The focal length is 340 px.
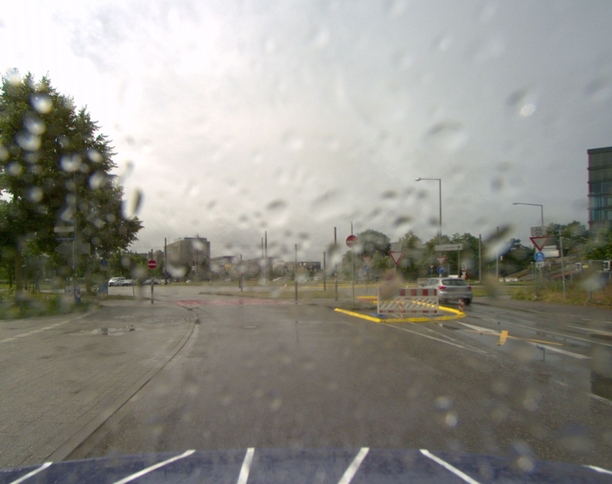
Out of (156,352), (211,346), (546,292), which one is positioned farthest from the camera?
(546,292)

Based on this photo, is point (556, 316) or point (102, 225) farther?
point (102, 225)

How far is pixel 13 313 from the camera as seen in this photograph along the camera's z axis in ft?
41.6

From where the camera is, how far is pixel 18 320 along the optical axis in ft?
38.5

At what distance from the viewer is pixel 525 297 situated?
21.0 meters

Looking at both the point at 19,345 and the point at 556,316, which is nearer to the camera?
the point at 19,345

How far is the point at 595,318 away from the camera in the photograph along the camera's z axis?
14.0 metres

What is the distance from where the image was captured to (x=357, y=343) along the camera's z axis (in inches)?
327

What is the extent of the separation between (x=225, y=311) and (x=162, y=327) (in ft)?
16.7

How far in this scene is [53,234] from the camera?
1708cm

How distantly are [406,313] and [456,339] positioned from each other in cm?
1960

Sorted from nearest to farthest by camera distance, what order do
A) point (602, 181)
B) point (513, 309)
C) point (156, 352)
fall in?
1. point (156, 352)
2. point (513, 309)
3. point (602, 181)

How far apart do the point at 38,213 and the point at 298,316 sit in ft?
43.3

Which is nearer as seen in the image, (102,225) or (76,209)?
(76,209)

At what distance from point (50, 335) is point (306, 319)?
8437mm

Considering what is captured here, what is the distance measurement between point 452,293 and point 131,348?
50.6 ft

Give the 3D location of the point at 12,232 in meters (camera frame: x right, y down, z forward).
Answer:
(-13.88, -0.53, 13.98)

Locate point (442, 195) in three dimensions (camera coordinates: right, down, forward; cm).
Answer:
(1078, -361, 3075)

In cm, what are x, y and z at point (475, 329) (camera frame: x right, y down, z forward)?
(487, 264, 1079)

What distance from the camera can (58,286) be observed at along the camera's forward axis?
60.4 meters

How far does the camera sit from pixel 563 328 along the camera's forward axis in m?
11.4

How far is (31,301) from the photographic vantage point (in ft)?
48.9

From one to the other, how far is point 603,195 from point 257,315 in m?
98.2
